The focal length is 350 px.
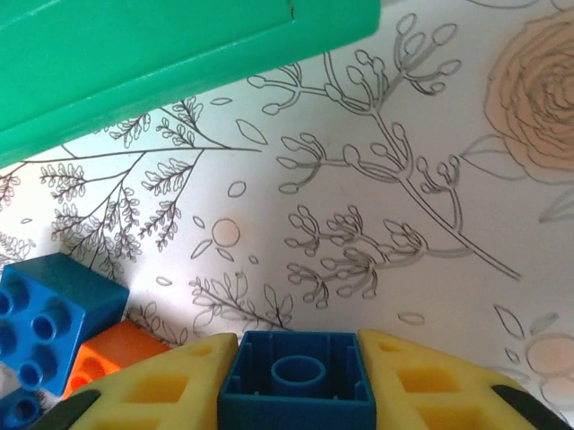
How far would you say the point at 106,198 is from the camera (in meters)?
0.116

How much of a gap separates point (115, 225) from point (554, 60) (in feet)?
0.434

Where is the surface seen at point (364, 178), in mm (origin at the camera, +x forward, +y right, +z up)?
(96, 20, 10)

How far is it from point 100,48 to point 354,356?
0.089 metres

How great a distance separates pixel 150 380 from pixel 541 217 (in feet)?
0.322

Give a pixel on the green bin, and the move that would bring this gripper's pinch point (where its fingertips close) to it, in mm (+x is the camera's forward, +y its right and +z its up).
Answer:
(171, 54), offset (-25, -24, 67)

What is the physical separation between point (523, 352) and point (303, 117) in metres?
0.085

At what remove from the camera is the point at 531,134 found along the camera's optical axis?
0.279 feet

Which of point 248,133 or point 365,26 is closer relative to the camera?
point 365,26

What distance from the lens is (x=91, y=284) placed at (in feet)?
0.369

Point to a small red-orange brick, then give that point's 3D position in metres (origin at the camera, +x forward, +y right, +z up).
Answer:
[112,354], at (0.102, -0.052, -0.041)

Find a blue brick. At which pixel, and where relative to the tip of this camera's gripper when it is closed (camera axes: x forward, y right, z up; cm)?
[296, 388], offset (-1.4, 0.0, -0.4)

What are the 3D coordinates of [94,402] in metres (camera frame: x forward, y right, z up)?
(0.059, -0.033, -0.032)

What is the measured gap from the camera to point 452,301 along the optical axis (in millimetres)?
93

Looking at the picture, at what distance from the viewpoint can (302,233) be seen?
0.101m

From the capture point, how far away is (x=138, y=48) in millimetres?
68

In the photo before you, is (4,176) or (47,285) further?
(4,176)

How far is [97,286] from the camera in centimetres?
11.3

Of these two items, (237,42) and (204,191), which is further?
(204,191)

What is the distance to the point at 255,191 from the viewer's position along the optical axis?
10.3 centimetres
